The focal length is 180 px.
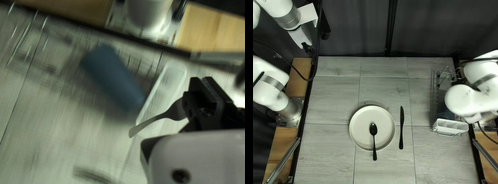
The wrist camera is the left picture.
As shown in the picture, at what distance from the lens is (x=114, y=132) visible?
1.463 ft

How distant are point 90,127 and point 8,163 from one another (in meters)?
0.208

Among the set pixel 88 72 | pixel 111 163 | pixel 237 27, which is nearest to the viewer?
pixel 88 72

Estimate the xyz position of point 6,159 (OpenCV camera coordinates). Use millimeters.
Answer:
(-273, 158, 446)

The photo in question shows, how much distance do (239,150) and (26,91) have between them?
48.1 cm

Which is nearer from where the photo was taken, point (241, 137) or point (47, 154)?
point (241, 137)

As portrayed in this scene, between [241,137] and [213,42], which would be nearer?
[241,137]

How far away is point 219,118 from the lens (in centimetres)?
11.8

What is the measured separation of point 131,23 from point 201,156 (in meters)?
0.425

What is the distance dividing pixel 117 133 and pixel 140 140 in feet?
0.190

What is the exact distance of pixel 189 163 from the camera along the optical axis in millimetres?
71

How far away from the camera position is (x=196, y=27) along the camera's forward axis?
1.549 ft

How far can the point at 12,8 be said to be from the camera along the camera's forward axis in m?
0.484

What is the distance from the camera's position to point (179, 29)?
47.0cm

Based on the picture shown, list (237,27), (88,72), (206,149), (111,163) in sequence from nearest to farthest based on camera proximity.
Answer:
1. (206,149)
2. (88,72)
3. (111,163)
4. (237,27)

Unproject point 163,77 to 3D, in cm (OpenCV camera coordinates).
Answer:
(10.3, -3.7, 45.7)

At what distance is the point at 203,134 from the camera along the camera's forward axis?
0.083 metres

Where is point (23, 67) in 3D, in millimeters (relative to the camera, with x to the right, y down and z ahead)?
(-246, -62, 467)

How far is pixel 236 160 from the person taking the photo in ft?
0.229

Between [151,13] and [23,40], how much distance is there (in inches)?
13.03

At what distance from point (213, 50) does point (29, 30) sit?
0.476 m

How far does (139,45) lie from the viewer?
1.538 feet

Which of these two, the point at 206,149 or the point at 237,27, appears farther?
the point at 237,27
